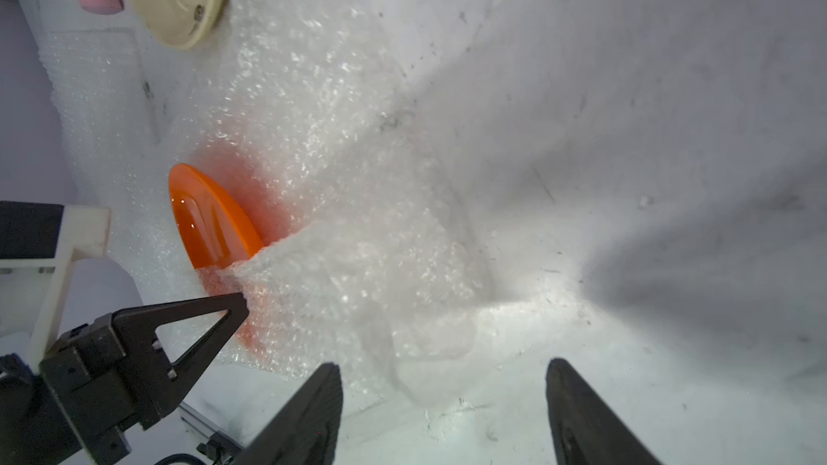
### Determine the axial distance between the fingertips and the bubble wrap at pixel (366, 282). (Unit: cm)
8.1 centimeters

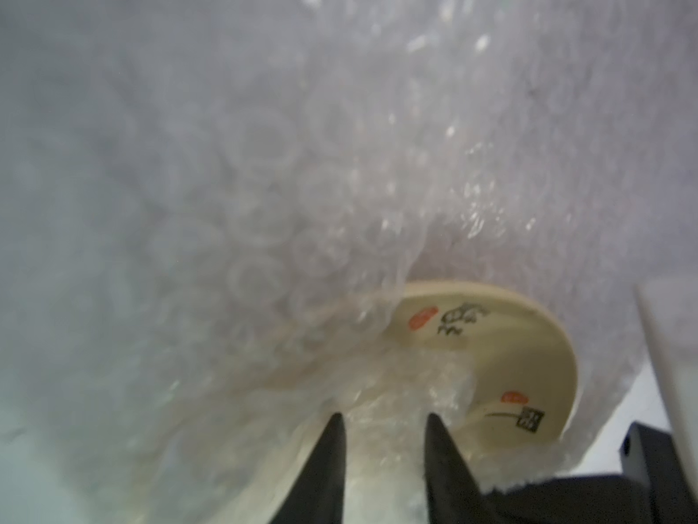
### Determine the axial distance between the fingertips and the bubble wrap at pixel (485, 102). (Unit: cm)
2.0 centimeters

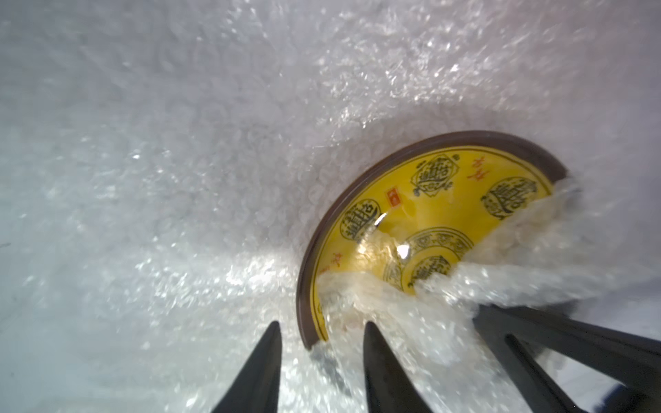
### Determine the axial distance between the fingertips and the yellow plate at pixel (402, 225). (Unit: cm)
4.0 centimeters

